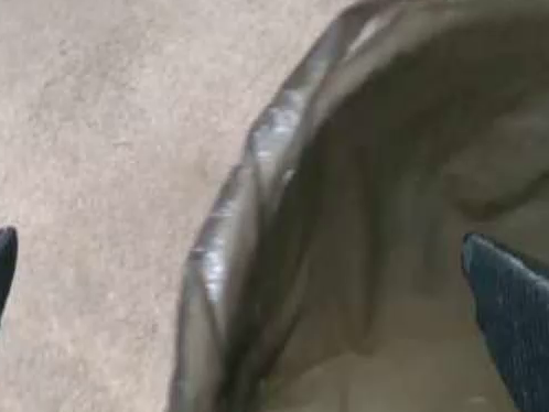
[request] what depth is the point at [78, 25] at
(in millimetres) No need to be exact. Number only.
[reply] 459
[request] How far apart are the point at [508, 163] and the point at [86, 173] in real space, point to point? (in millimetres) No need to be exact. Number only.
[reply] 294
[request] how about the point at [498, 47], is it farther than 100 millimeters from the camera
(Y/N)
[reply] Y
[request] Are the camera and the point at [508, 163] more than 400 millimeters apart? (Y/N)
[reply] N
